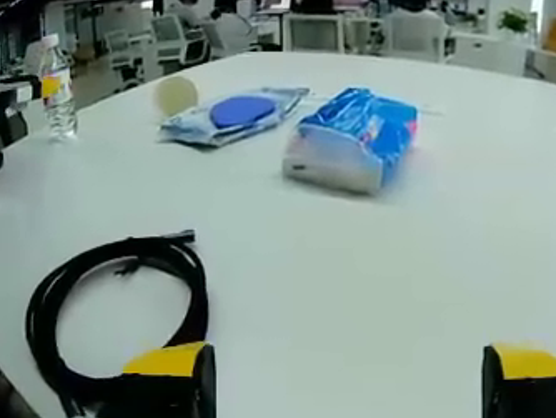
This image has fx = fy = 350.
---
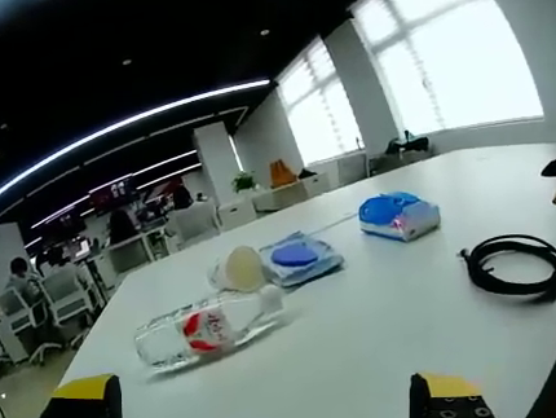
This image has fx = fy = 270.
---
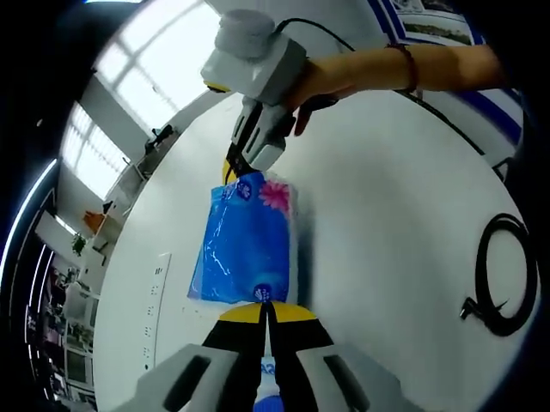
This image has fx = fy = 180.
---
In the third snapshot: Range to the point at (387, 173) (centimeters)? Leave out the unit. 18
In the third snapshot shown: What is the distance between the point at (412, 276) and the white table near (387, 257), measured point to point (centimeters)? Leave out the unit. 3
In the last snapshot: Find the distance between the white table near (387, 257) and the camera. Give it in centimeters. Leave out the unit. 14
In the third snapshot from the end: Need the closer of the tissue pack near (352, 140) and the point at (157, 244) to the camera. point at (157, 244)
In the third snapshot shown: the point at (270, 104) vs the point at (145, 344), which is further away point at (145, 344)
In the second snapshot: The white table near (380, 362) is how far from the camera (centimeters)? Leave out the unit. 19
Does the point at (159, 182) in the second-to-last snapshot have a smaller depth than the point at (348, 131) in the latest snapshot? nope
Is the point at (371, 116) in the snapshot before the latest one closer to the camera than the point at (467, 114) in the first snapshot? nope
